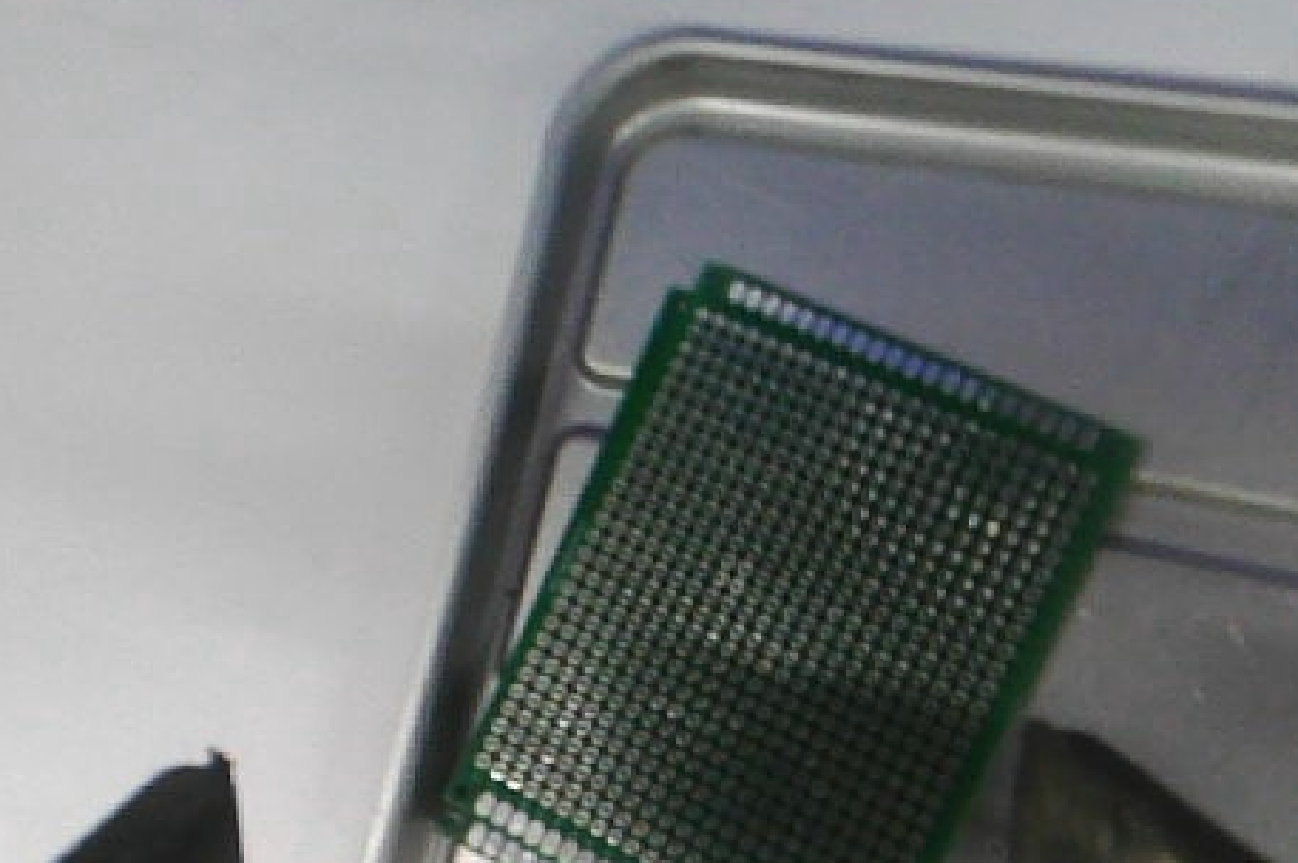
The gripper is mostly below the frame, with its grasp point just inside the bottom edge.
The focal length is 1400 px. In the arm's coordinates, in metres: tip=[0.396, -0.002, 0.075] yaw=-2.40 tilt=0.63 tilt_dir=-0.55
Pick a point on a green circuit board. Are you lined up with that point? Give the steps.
Green circuit board: pixel (793, 631)
Where the gripper would land if it went straight down: (732, 841)
Gap right in the image ≈ 0.009 m
Gap up in the image ≈ 0.026 m
Image right, in the arm's axes = (cos(yaw), sin(yaw)) = (cos(-2.40), sin(-2.40)) = (-0.737, -0.675)
Image up, in the arm's axes = (-sin(yaw), cos(yaw)) = (0.675, -0.737)
Move = gap right * image right + gap up * image up = 0.009 * (-0.737, -0.675) + 0.026 * (0.675, -0.737) = (0.011, -0.025) m
New position = tip + move = (0.396, -0.002) + (0.011, -0.025) = (0.407, -0.027) m
Length of the move = sqrt(0.011^2 + (-0.025)^2) = 0.027 m
Lined up (within 0.02 m)? 0.027 >= 0.02, so no
